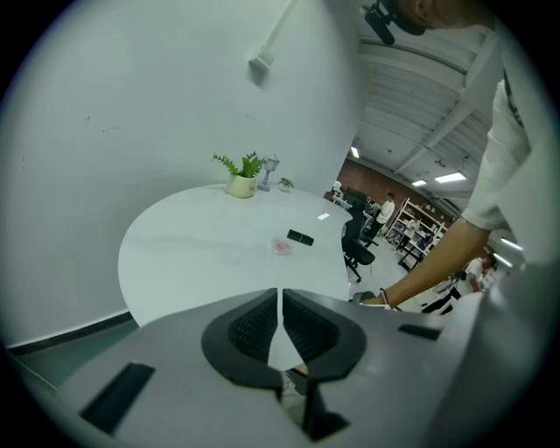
> How far is the potted plant at (x=241, y=179) from me, looking through this camera in inches? Reply in plain English.
Looking through the camera, the potted plant at (x=241, y=179) is about 18 inches away.
> i need the depth for the small ornament at (x=271, y=166)
(Unit: inches) Reply in plain English.
The depth of the small ornament at (x=271, y=166) is 25 inches.
> Quick one: depth of the point at (x=238, y=263) in inches? Reply in plain English.
Judging by eye, the point at (x=238, y=263) is 9 inches from the camera.
> At what distance from the camera does the point at (x=246, y=263) appear in inches? Reply in plain English.
The distance from the camera to the point at (x=246, y=263) is 9 inches.
> How far is the point at (x=294, y=176) from me, looking through this camera in inches? Reply in plain English.
The photo places the point at (x=294, y=176) at a depth of 40 inches.
